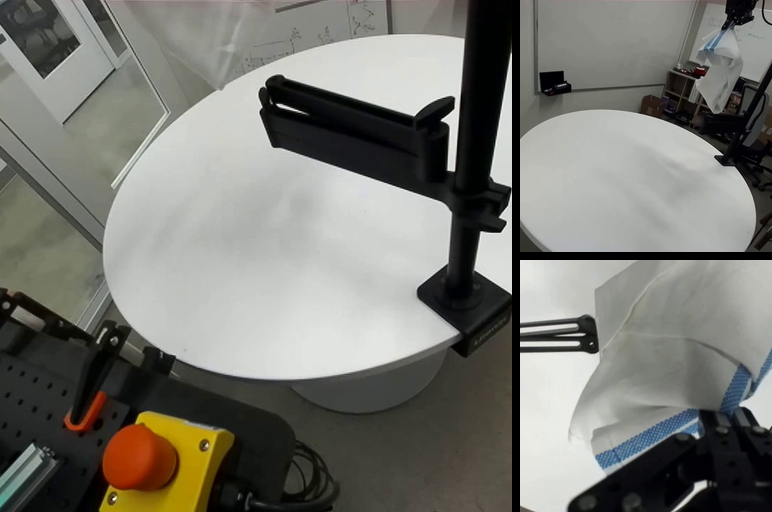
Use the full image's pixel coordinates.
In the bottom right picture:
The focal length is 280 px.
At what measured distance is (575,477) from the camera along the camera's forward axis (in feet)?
2.38

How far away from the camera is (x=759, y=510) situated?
73mm

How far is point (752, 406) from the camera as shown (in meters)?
0.78

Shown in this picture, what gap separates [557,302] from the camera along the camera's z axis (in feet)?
1.93

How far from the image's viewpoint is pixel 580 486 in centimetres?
74.0

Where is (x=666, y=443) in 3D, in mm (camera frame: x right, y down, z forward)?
(9, 24, 117)

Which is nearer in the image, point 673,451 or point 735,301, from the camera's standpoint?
point 673,451

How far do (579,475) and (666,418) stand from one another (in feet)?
2.06

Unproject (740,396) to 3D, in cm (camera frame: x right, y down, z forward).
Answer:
(5.2, 0.6, 15.2)

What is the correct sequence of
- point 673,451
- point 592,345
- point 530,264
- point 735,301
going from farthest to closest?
point 530,264, point 592,345, point 735,301, point 673,451

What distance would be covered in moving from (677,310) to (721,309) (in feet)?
0.09

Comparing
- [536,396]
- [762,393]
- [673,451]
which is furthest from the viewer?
[762,393]

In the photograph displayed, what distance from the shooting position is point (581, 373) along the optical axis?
2.115 ft

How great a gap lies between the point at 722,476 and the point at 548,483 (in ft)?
2.33

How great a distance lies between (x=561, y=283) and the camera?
1.900ft

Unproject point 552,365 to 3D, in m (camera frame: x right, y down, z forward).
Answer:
(-0.200, -0.043, 0.626)

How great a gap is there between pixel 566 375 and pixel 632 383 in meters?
0.50

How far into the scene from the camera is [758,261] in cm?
16.0

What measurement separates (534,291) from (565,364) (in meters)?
0.16

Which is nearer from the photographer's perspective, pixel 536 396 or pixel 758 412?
pixel 536 396

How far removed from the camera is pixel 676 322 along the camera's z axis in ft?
0.56

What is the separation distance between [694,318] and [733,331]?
0.97 inches

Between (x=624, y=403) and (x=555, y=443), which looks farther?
(x=555, y=443)
